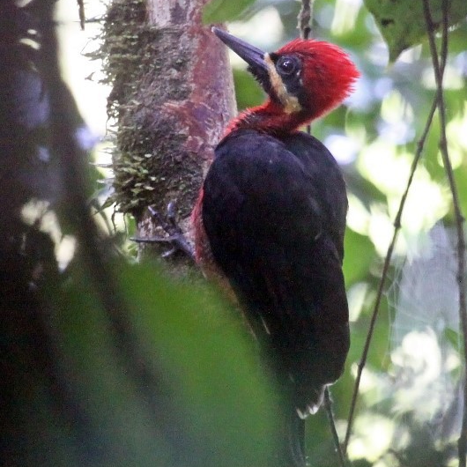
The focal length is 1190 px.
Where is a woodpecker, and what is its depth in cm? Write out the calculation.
Position in the image: (283, 215)
Endpoints: (277, 51), (299, 416)
Apparent size = √((299 − 277)² + (416 − 51)²) = 366 px
Actual size ≈ 26.6 cm
Distance = focal length × actual size / apparent size = 1190 × 26.6 / 366 = 86.5 cm
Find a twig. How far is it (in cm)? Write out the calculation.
Position in the image: (386, 269)
Endpoints: (344, 446), (433, 100)
Apparent size = √((433 − 344)² + (446 − 100)²) = 357 px
Actual size ≈ 23.0 cm
Distance = focal length × actual size / apparent size = 1190 × 23.0 / 357 = 76.7 cm
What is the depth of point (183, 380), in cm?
43.8
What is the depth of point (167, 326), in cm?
43.8
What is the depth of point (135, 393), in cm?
43.8
